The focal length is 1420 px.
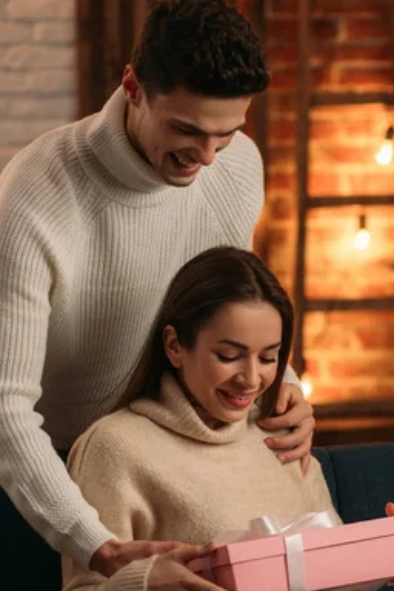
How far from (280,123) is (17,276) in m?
3.13

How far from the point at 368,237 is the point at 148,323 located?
2862 millimetres

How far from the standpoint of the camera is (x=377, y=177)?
487 centimetres

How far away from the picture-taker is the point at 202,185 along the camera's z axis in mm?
2080

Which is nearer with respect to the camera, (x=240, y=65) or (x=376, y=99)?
(x=240, y=65)

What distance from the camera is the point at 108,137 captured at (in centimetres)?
191

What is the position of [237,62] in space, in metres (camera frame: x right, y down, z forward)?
(0.05, -0.28, 1.73)

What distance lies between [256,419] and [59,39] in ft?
9.83

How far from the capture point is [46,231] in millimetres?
1874

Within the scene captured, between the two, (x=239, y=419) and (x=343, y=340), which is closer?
(x=239, y=419)

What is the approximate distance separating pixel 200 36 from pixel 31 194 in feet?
1.08

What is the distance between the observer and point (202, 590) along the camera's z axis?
1593 millimetres

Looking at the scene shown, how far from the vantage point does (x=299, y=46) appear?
4.81 m

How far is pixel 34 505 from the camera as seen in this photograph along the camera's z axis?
1.73 meters

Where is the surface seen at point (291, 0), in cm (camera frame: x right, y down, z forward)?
(33, -101, 492)

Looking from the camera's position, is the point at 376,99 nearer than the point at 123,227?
No

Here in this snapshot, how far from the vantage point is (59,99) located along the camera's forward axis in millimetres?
4787

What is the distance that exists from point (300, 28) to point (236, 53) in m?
3.14

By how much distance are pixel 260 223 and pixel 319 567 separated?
125 inches

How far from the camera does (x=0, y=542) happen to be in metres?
2.07

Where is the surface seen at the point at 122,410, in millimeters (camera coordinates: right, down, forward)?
(-102, 156, 1940)
